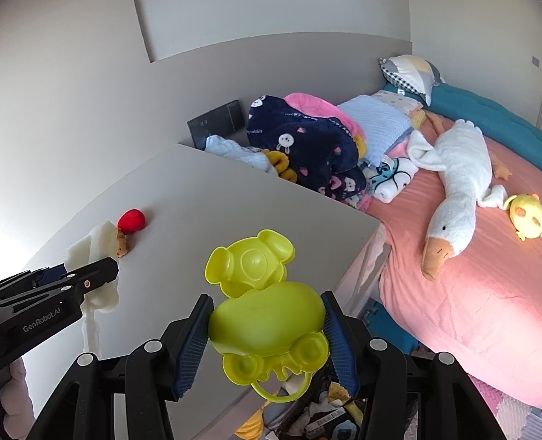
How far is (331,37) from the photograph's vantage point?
794 millimetres

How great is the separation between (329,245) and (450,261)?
51.0 cm

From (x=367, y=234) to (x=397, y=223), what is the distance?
43.8cm

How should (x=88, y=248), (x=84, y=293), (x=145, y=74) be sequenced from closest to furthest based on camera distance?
(x=84, y=293), (x=88, y=248), (x=145, y=74)

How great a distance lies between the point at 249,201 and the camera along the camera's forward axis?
34.3 centimetres

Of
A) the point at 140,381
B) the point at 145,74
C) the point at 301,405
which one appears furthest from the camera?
the point at 301,405

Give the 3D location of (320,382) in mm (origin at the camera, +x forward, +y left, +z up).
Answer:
(659, -167, -532)

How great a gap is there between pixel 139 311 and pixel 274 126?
0.499m

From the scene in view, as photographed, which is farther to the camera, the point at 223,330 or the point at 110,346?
the point at 110,346

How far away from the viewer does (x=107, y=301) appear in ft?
0.465

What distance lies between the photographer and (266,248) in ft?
0.376

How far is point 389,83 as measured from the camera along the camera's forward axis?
1.378m

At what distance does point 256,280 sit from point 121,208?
1.266 feet

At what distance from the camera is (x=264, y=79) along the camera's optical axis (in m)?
0.660

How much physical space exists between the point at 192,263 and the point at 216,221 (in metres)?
0.071

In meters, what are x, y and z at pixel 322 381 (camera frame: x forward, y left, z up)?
(0.681, -0.181, -0.545)

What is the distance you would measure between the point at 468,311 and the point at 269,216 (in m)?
0.675

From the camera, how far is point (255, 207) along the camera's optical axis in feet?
1.093

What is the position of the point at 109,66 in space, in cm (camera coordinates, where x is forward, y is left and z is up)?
(33.5, 32.2, 32.2)

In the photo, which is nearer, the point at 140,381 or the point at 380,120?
the point at 140,381

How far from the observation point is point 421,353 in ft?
2.410

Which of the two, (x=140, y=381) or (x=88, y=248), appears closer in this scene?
(x=140, y=381)

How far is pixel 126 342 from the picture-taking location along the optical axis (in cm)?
20.6
